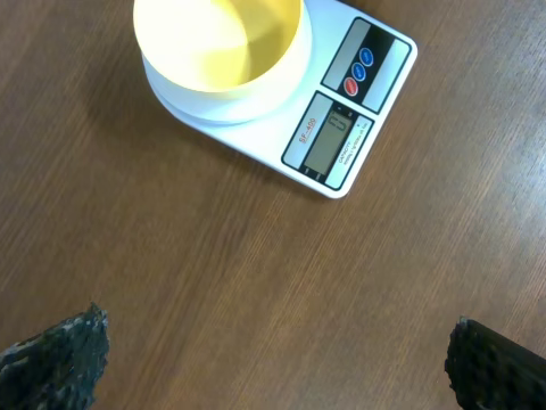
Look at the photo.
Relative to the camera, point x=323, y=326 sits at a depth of 31.1 centimeters.
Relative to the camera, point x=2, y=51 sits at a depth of 36.6 centimeters.
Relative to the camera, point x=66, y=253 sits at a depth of 34.1 centimeters.
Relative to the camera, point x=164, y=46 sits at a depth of 28.4 centimeters.
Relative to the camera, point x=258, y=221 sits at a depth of 32.5 centimeters.
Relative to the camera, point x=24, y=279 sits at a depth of 34.2 centimeters.
